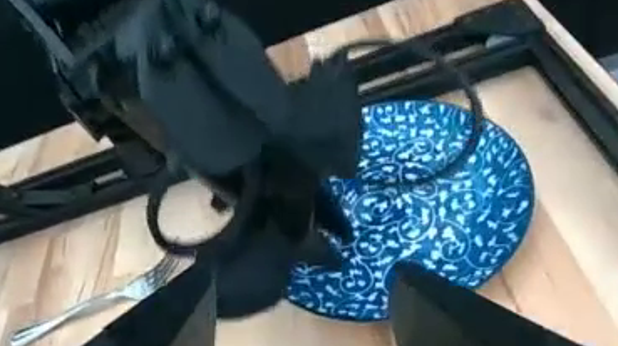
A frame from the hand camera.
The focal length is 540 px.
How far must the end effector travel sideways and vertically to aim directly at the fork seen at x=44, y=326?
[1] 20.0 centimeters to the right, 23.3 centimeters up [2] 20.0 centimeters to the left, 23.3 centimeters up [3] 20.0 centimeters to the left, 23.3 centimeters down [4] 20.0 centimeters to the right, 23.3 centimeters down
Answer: [3] 20.0 centimeters to the left, 23.3 centimeters down
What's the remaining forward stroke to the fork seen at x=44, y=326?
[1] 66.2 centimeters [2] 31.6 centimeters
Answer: [2] 31.6 centimeters
